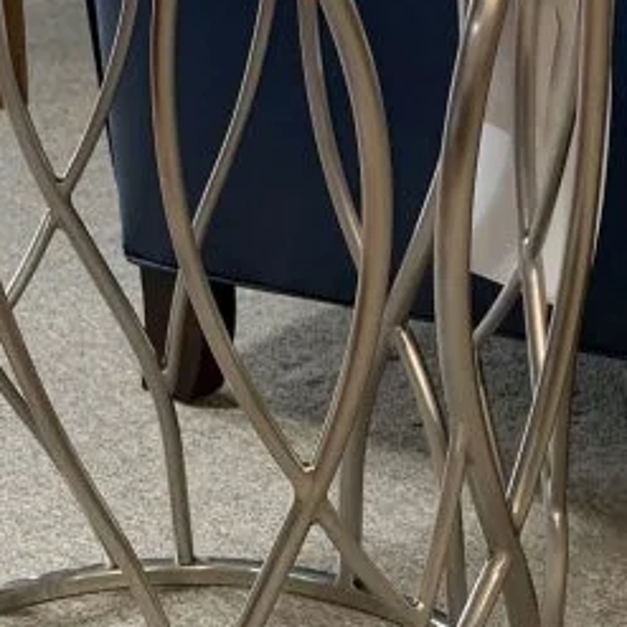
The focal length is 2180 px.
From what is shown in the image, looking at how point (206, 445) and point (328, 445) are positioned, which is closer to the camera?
point (328, 445)

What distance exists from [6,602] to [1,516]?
124mm

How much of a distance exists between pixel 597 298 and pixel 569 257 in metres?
0.33

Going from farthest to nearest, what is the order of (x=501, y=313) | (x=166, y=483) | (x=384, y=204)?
1. (x=166, y=483)
2. (x=501, y=313)
3. (x=384, y=204)

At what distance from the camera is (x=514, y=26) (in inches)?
45.6

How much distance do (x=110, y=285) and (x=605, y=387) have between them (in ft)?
1.75

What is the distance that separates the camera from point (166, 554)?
147 cm

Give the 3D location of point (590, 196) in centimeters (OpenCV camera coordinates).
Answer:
(13, -6, 104)

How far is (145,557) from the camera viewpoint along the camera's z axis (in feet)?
4.83

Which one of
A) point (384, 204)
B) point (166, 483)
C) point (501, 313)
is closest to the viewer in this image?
point (384, 204)

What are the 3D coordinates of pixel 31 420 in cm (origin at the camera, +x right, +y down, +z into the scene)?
(-13, 5, 102)

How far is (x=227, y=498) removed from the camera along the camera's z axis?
154cm

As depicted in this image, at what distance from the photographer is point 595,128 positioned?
1.03 metres

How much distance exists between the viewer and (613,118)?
4.34 feet

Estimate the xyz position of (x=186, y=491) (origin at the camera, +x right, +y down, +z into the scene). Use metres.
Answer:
(-0.09, 0.12, 1.47)

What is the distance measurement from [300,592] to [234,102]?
13.0 inches

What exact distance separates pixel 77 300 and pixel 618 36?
0.71 meters

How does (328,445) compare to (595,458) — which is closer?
(328,445)

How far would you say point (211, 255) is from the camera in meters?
1.53

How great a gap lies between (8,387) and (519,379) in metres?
0.61

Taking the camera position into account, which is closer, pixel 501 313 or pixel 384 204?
pixel 384 204

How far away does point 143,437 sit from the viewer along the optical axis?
1.63 m

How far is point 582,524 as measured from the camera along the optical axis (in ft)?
4.93
